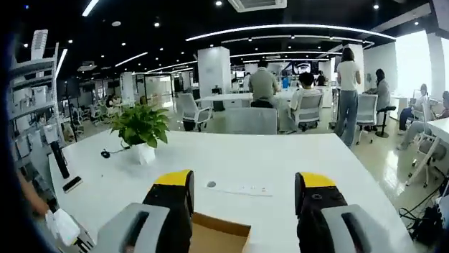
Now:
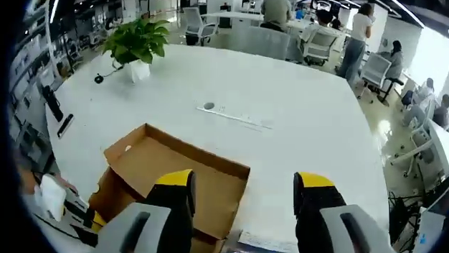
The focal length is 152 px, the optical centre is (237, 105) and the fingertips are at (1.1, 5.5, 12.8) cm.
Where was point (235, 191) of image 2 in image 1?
[237, 245]
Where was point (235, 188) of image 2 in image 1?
[237, 244]
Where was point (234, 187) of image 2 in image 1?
[235, 243]
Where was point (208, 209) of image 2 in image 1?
out of view
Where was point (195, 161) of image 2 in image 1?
[198, 224]
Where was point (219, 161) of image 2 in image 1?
[220, 223]
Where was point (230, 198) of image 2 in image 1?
[232, 251]
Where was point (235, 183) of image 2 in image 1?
[237, 240]
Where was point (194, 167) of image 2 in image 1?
[197, 228]
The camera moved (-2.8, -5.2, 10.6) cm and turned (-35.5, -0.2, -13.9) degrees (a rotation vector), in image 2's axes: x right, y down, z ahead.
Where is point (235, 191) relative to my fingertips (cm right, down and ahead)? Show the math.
Match in image 1: (237, 245)
Lens distortion: too large to triangulate
Depth by eye ≈ 26.3 cm
Right of the camera ≈ -0.5 cm
Down from the camera ≈ 16.6 cm
From the fingertips = (right, down, depth) − fingertips = (-0.5, 16.6, 26.3) − (1.1, 5.5, 12.8) = (-1.6, 11.1, 13.5) cm
Would closing now pinch that exact spot? no
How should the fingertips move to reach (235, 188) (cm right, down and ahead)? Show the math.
Match in image 1: (237, 244)
Lens distortion: too large to triangulate
Depth by eye ≈ 26.6 cm
Right of the camera ≈ -0.5 cm
Down from the camera ≈ 16.2 cm
From the fingertips = (right, down, depth) − fingertips = (-0.5, 16.2, 26.6) − (1.1, 5.5, 12.8) = (-1.6, 10.7, 13.8) cm
Would closing now pinch that exact spot? no
